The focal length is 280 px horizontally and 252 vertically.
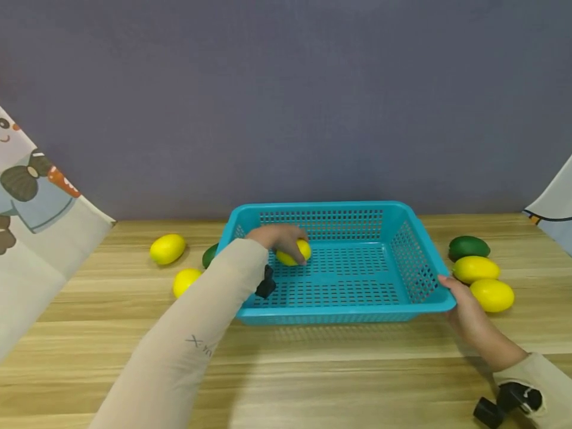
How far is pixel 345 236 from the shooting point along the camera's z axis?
0.587m

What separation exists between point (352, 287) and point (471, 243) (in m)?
0.255

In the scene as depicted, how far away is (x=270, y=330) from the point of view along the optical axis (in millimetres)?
448

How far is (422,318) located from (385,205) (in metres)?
0.236

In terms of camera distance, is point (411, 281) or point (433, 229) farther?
point (433, 229)

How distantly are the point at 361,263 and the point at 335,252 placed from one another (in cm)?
5.8

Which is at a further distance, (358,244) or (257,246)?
(358,244)

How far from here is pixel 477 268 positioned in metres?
0.473

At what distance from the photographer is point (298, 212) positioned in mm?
567

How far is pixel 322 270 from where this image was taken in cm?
54.1

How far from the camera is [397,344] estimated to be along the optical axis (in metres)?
0.416

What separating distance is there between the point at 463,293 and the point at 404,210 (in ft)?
0.676

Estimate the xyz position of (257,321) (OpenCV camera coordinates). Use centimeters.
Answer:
(-4.3, 18.2, 43.0)

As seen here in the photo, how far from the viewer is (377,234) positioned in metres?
0.575

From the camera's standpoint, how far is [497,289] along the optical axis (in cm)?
42.7

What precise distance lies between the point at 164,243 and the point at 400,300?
45.6cm

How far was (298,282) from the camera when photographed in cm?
51.9

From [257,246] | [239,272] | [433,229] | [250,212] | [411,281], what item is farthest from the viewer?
[433,229]

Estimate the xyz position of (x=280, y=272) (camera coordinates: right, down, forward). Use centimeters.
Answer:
(-1.0, 12.6, 54.2)

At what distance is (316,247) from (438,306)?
0.893 feet

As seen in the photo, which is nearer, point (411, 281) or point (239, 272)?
point (239, 272)

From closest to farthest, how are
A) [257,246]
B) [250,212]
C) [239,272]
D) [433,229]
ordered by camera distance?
[239,272]
[257,246]
[250,212]
[433,229]

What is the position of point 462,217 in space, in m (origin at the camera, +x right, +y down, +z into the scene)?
(0.453, 0.009, 0.678)
